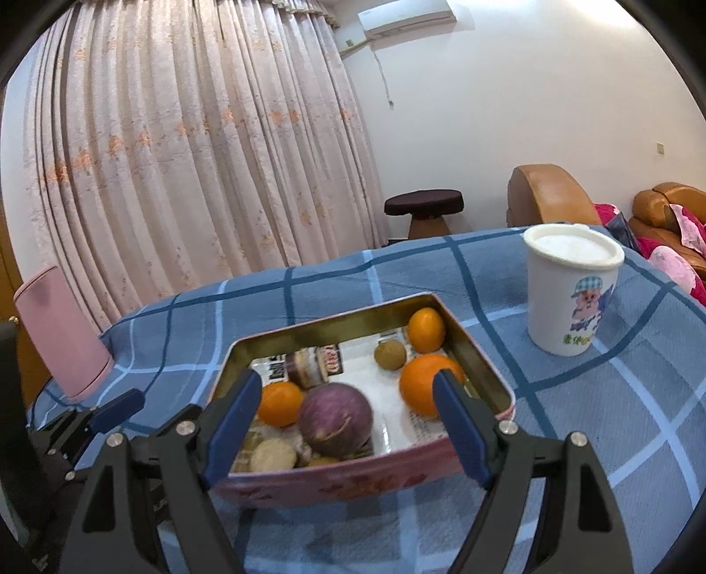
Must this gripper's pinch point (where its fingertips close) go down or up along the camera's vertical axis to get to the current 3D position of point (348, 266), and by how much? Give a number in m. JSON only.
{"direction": "up", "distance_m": 0.080}

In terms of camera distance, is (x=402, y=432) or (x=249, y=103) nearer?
(x=402, y=432)

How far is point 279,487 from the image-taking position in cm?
12.1

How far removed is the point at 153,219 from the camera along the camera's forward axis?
903 mm

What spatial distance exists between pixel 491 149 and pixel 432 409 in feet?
7.751

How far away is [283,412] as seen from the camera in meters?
0.189

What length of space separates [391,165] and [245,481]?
2568mm

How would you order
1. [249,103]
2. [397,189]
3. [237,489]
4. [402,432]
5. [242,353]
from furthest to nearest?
[397,189] → [249,103] → [242,353] → [402,432] → [237,489]

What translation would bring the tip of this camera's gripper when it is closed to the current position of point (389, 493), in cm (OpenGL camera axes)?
(2.6, -8.0, -0.4)

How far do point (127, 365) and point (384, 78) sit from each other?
263.0 cm

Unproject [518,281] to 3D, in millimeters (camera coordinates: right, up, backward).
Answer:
(196, 23, -259)

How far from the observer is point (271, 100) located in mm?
1276

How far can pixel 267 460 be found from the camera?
0.464 feet

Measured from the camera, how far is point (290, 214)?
1.515m

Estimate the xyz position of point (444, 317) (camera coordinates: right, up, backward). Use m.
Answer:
(0.086, -0.013, -0.222)

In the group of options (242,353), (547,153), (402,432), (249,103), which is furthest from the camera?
(547,153)

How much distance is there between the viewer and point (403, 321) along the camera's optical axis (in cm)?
25.9

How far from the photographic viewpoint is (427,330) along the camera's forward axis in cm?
22.5

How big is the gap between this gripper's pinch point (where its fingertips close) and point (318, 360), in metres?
0.095

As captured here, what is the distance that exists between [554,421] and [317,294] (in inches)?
10.75

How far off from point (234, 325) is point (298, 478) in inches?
9.74

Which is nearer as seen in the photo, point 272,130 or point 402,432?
point 402,432

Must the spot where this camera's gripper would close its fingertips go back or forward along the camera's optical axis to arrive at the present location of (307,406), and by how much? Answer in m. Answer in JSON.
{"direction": "forward", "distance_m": 0.028}

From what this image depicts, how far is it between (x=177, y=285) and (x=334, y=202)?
1.303 meters

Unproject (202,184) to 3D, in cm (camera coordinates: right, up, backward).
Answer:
(-68.4, 56.4, -107.9)

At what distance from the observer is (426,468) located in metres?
0.123

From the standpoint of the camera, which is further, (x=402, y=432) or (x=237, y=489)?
(x=402, y=432)
